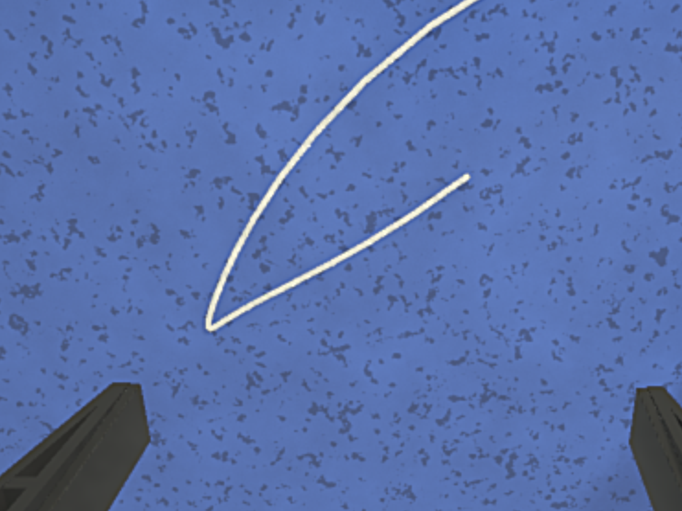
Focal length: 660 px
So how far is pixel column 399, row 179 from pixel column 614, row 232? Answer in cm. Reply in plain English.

Pixel column 399, row 179 and pixel column 614, row 232 are 13.9 cm apart.

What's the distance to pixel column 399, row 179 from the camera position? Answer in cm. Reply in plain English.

Relative to the camera, pixel column 399, row 179 sits at a depth of 39.8 cm.

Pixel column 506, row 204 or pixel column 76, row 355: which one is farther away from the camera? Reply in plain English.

Of pixel column 506, row 204 and pixel column 76, row 355, the more distant from the viewpoint is pixel column 76, row 355.

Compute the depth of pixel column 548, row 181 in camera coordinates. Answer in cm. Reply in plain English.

The picture puts pixel column 548, row 181 at a depth of 38.5 cm.

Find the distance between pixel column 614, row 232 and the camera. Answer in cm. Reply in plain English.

The distance between the lens and pixel column 614, row 232 is 39.1 cm.

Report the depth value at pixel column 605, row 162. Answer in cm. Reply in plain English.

Looking through the camera, pixel column 605, row 162 is about 37.5 cm away.

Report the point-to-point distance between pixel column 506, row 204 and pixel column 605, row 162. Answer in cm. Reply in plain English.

From pixel column 506, row 204 to pixel column 605, row 162 it is 6.6 cm.

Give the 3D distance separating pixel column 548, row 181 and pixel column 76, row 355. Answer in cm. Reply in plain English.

The real-world distance between pixel column 548, row 181 and pixel column 76, row 355 is approximately 32.6 cm.

